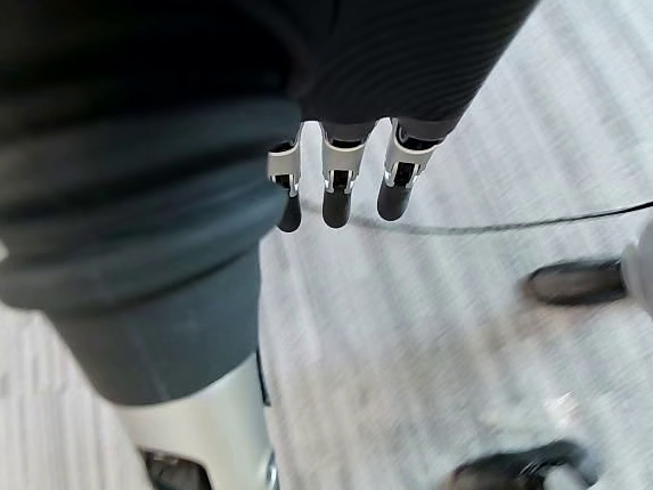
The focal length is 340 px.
camera depth of point <625, 169>: 0.507 meters
depth reading for point <538, 247>: 0.534 meters
measured distance point <538, 247> to point <430, 186>: 0.183 meters
camera range to point <161, 417>: 0.069 meters
